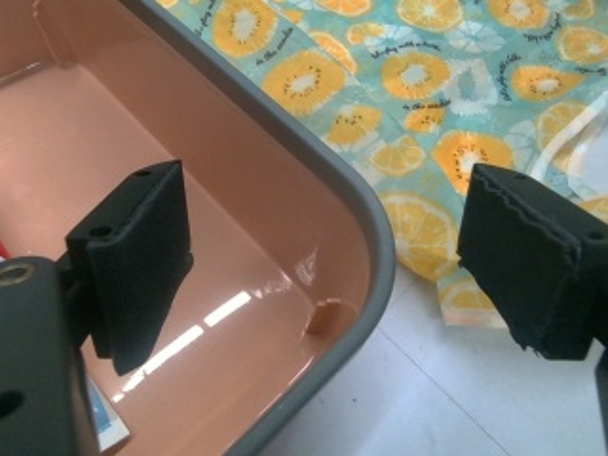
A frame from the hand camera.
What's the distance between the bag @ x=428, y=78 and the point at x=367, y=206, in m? 0.186
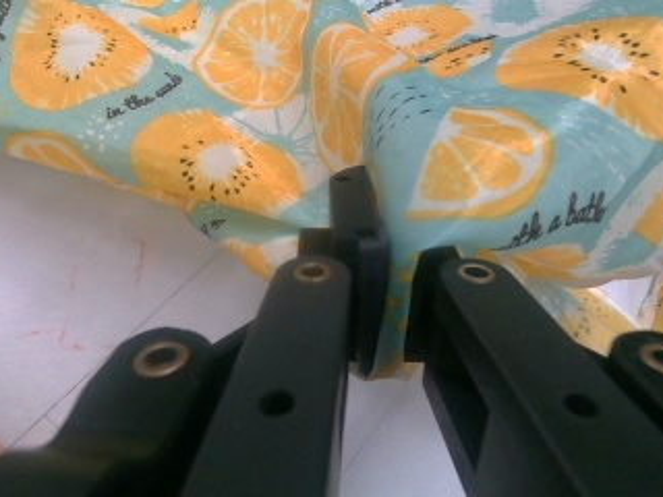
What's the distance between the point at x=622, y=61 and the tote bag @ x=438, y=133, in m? 0.049
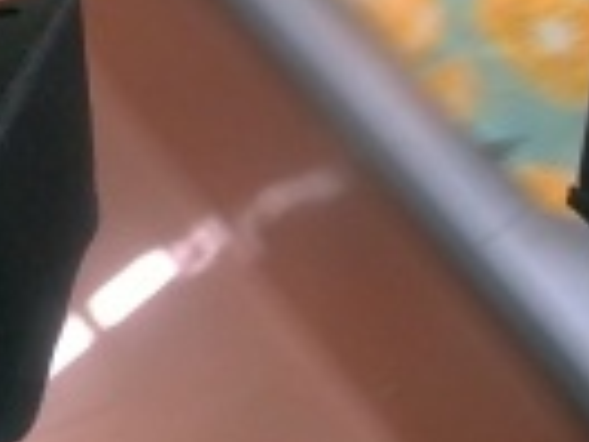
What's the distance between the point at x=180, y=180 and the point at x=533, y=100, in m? 0.088
